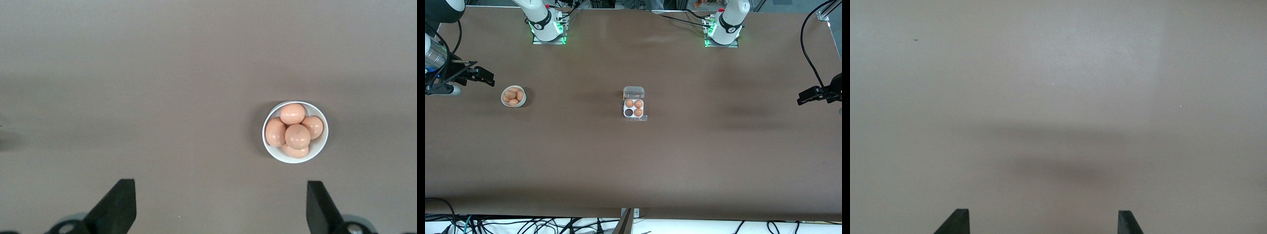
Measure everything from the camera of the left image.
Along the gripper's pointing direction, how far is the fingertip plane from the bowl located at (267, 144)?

roughly 35.8 centimeters

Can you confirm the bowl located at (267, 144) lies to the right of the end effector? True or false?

true

